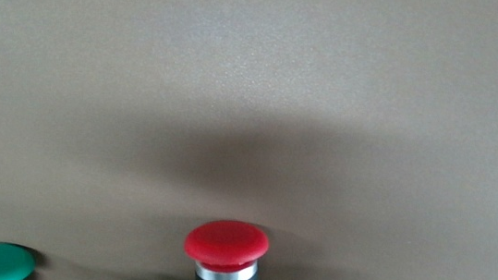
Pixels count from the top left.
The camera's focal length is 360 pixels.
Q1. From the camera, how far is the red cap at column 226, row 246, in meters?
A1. The depth is 0.160 meters.

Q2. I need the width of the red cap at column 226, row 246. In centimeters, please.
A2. Maybe 3.8 centimeters.

